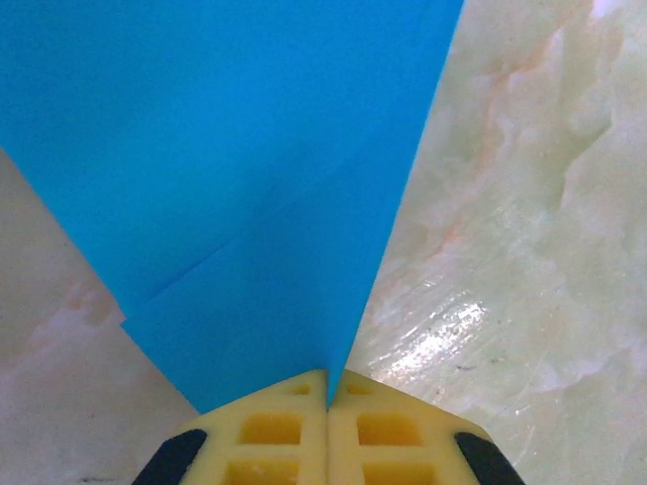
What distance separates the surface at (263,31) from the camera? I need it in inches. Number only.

3.4

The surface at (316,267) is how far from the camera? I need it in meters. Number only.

0.090

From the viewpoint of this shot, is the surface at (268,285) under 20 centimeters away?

yes

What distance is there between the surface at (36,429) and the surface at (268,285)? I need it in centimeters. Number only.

5.9

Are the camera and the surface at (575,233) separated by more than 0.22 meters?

no

